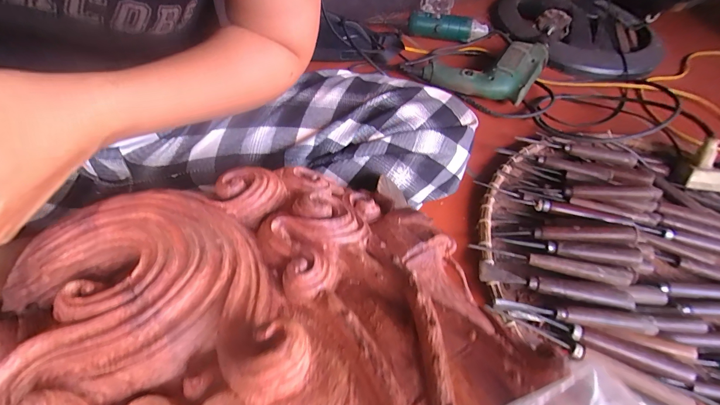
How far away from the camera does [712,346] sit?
36.7 centimetres

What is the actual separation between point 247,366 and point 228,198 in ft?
0.421

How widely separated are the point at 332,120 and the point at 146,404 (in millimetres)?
305

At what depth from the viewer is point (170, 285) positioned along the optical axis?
15.9 cm

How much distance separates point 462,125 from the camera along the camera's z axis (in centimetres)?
40.9

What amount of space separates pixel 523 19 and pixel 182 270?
84.7 cm

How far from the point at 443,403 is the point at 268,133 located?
33.0 centimetres

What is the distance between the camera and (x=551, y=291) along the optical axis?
387 millimetres

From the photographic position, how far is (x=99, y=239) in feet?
0.600

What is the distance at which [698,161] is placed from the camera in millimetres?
491

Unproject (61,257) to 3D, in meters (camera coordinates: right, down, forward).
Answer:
(-0.159, 0.029, 0.178)

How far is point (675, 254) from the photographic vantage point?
45.0cm

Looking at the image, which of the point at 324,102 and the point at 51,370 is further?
the point at 324,102

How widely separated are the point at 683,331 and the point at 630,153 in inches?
10.52

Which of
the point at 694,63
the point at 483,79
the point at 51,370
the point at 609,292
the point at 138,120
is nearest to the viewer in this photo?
the point at 51,370

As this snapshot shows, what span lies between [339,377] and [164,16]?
23.5 cm

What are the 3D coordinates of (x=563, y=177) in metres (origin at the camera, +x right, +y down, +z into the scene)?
(0.301, -0.038, 0.495)

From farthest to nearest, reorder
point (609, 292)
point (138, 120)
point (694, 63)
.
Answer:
1. point (694, 63)
2. point (609, 292)
3. point (138, 120)

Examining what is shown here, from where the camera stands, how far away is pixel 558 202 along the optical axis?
47.8 cm

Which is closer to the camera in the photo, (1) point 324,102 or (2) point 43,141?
(2) point 43,141

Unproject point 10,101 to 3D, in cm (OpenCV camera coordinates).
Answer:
(-15.1, -4.4, 14.5)

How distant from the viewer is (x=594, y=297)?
0.381m

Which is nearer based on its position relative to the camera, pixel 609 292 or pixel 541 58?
pixel 609 292
